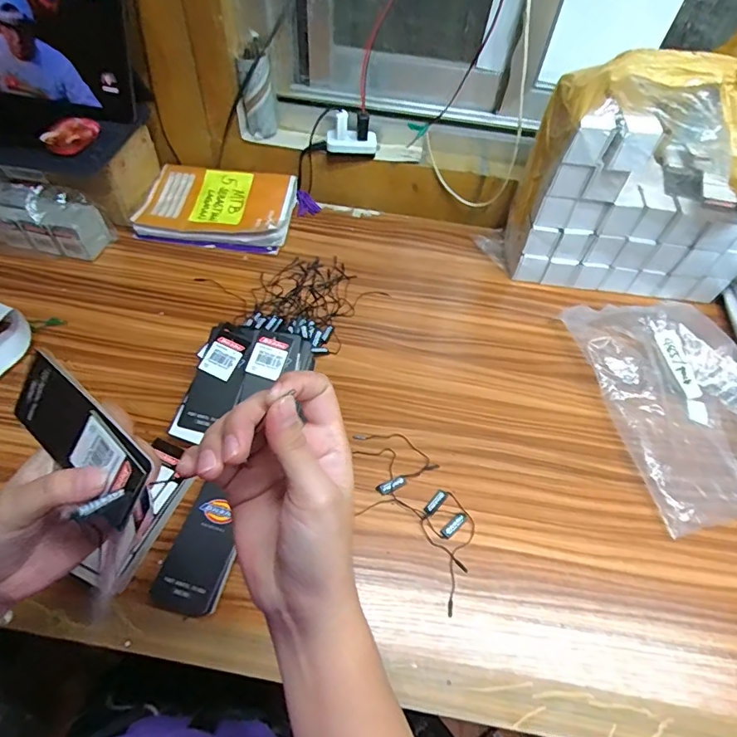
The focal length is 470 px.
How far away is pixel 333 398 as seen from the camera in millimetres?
251

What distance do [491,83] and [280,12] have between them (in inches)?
11.86

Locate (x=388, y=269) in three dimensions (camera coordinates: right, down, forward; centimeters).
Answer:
(2.8, -13.6, 64.2)

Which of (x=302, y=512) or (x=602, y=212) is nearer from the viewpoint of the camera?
(x=302, y=512)

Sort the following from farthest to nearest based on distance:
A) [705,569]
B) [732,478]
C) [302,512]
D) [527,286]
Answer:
1. [527,286]
2. [732,478]
3. [705,569]
4. [302,512]

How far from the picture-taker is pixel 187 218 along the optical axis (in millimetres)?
665

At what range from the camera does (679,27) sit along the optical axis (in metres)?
0.679

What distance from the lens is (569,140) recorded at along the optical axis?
0.497m

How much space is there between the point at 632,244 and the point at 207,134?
629mm

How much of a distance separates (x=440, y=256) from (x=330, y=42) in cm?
32.9

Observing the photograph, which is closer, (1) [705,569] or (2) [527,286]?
(1) [705,569]

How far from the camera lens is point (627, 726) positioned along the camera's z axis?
358mm

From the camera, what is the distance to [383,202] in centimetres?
73.2

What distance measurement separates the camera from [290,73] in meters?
0.683

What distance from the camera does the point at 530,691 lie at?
366 mm

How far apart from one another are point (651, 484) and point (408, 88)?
2.101ft

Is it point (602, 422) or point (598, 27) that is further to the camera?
point (598, 27)

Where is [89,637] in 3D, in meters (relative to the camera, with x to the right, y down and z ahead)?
(-0.223, 0.215, 0.374)

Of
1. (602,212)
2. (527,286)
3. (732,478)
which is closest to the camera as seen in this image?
(732,478)

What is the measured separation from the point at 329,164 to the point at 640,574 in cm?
63.7

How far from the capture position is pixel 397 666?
1.228 ft

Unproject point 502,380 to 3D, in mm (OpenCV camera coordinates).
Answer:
(158, 14, 553)

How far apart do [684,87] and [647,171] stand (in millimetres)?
140
